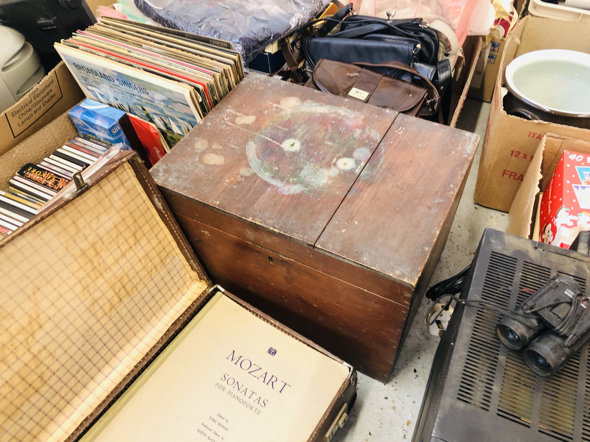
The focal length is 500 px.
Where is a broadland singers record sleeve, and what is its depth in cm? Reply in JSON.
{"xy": [134, 92], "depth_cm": 90.0}
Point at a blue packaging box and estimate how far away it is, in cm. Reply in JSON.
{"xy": [100, 122], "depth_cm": 94.1}
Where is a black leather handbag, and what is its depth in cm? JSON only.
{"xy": [380, 45], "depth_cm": 99.2}
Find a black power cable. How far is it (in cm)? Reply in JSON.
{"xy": [448, 286], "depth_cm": 89.1}
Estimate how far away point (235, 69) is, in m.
0.878
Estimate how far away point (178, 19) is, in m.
1.018
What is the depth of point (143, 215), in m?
0.744
